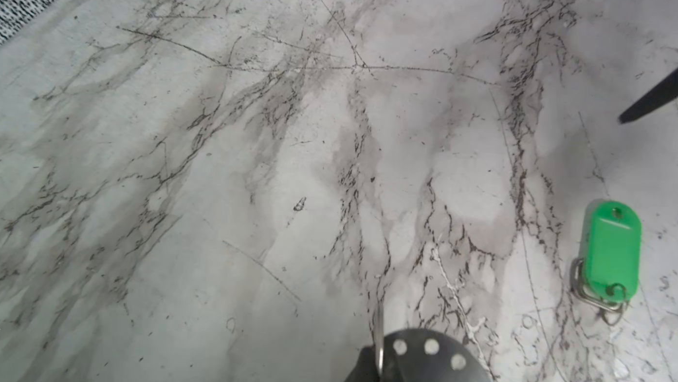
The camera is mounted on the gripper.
the green tag estimated length: 47 mm.
the green tag grasp width: 24 mm.
viewer distance to the green tag: 156 mm.
